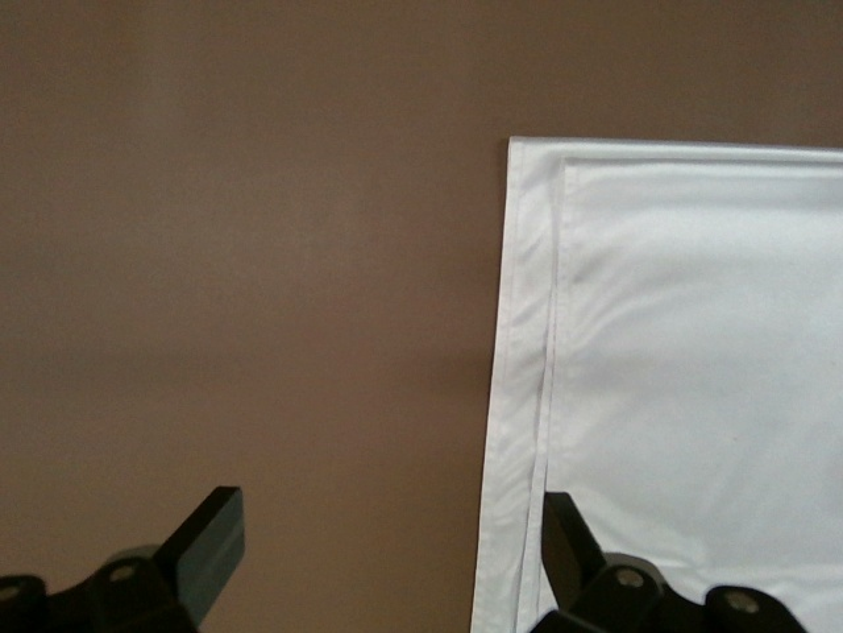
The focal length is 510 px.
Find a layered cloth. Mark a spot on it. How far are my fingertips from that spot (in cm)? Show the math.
Where the fingertips would meet: at (393, 515), depth ~ 16.4 cm
Layered cloth: at (697, 371), depth ~ 43.2 cm
Forward = object depth - fingertip depth = 43.2 - 16.4 = 26.8 cm
Right of the fingertips ~ 24.2 cm
Down from the fingertips ~ -2.1 cm
Distance = sqrt(forward**2 + right**2 + down**2) = sqrt(26.8**2 + 24.2**2 + (-2.1)**2) = 36.2 cm
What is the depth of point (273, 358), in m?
0.440
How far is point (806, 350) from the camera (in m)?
0.427
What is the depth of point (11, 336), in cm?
44.1
